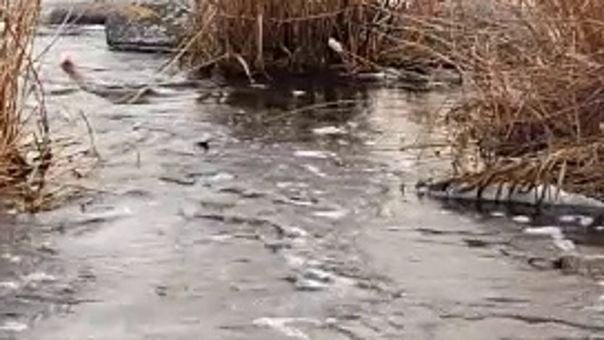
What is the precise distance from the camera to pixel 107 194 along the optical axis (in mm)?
4385

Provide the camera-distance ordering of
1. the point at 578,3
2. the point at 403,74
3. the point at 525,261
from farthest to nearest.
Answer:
the point at 403,74 > the point at 578,3 > the point at 525,261

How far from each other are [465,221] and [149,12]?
10.5 feet

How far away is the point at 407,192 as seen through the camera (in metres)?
4.52

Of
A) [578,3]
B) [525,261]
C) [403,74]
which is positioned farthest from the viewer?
[403,74]

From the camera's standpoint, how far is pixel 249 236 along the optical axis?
158 inches

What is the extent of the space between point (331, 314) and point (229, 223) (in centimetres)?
72

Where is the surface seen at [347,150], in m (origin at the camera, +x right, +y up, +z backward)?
(0.14, 0.06, -5.02)

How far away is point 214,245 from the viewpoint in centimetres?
394

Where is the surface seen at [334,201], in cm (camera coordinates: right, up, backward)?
(8, -8, -437)

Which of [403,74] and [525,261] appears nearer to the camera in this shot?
[525,261]

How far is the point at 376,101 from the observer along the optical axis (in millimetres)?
5900

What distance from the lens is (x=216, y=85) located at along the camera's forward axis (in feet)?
20.1

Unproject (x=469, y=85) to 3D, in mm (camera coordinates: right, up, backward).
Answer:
(512, 260, -5165)

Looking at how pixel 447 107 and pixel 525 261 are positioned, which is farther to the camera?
pixel 447 107

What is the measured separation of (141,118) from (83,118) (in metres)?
0.22

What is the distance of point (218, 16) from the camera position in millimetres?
6282

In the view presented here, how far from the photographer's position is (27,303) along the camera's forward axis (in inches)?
138

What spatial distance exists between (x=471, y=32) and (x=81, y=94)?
138 cm

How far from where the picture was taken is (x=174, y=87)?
6055 mm

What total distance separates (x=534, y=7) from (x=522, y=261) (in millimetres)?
1397

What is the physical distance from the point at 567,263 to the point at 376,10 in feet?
8.55
